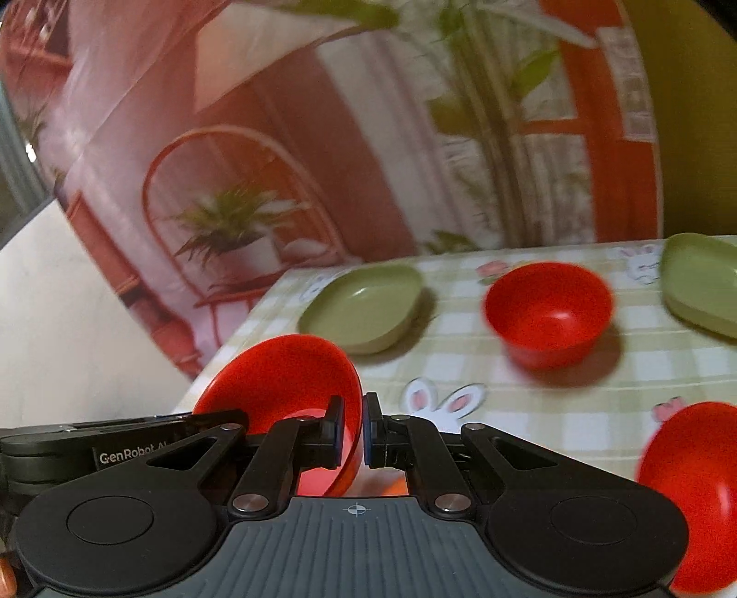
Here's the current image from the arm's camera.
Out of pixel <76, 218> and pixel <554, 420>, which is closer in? Pixel <554, 420> is nearer the lens.
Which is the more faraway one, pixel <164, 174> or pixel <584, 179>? Pixel <164, 174> is more distant.
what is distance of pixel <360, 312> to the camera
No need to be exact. Its depth is about 431 mm.
